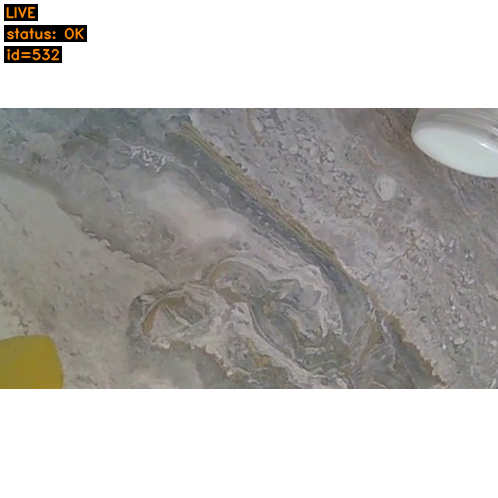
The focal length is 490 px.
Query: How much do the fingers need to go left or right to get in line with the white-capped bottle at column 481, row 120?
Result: 0.063 metres right
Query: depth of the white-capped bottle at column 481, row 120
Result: 0.165 metres
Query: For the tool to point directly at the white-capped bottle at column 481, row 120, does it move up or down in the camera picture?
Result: Up
